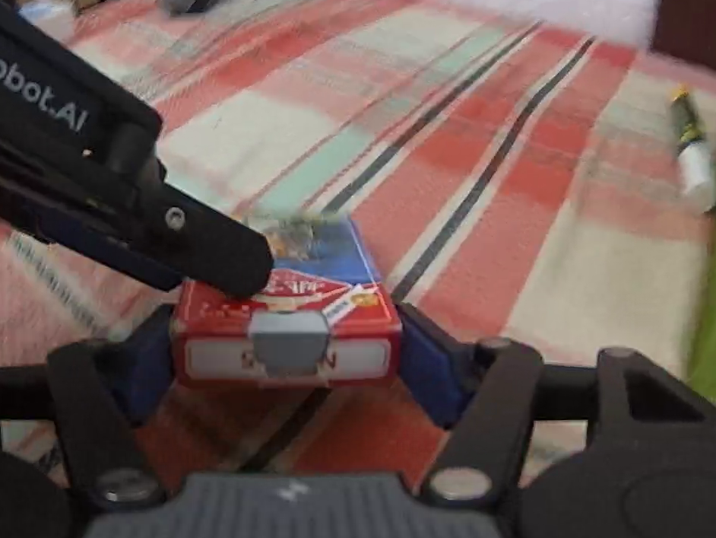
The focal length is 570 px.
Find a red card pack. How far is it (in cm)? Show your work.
Pixel: (322, 324)
Opposite edges: (179, 300), (391, 300)
Size in pixels = 391 - 179 = 212 px
True size ≈ 5.0 cm
Depth = focal length · true size / size in pixels = 570 · 5.0 / 212 = 13.4 cm
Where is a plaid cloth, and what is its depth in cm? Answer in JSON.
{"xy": [499, 159], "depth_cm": 26.7}
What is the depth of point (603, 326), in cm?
17.4
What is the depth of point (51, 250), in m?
0.234
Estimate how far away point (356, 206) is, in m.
0.248
